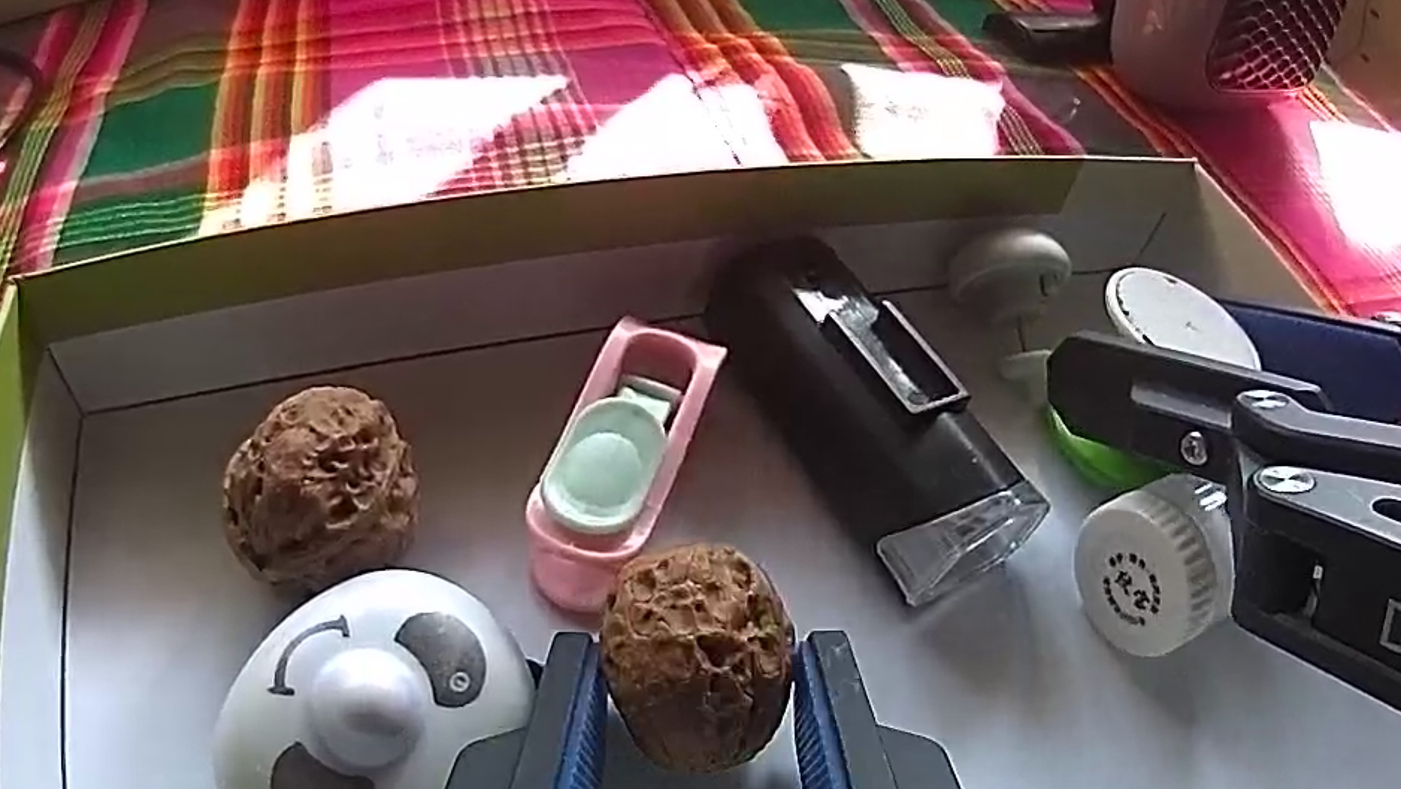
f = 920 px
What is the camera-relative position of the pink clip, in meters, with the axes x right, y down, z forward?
(-0.013, 0.009, 0.123)
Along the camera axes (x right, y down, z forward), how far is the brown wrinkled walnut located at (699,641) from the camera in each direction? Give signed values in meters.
(0.000, 0.026, 0.109)
